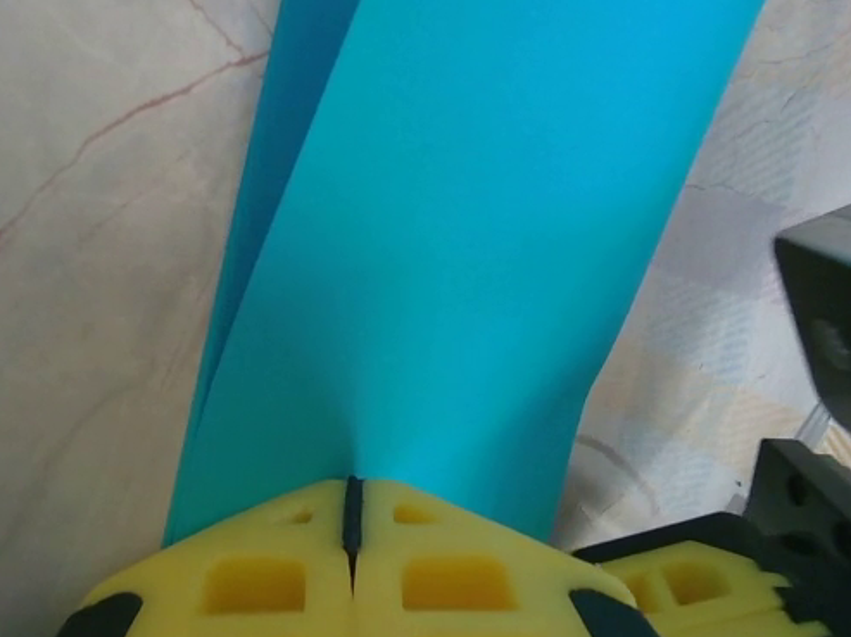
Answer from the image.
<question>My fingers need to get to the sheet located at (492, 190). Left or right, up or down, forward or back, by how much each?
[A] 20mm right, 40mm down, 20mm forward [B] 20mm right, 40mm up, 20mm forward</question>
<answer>[B] 20mm right, 40mm up, 20mm forward</answer>
